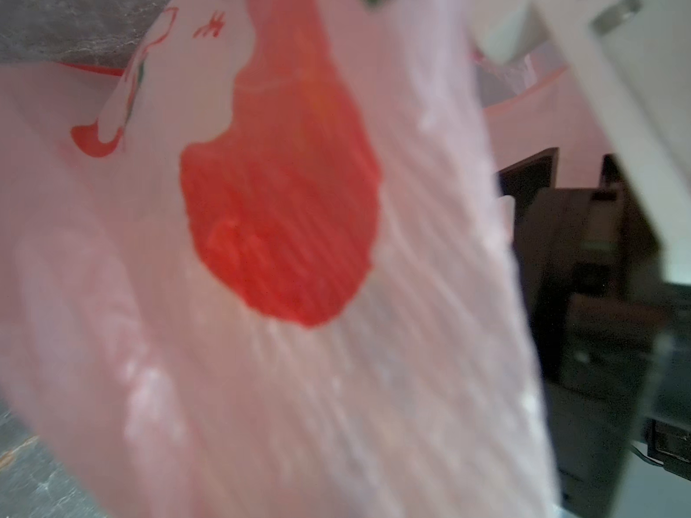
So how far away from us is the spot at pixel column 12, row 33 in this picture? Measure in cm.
Estimated at 19.1cm.

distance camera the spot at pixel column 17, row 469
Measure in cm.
Roughly 17.2cm.

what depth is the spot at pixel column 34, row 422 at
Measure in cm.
11.3cm from the camera.

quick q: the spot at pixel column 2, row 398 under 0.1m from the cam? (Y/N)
N.

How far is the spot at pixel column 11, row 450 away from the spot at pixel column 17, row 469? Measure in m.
It's about 0.011m.

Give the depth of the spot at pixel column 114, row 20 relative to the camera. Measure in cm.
It's roughly 21.4cm from the lens.

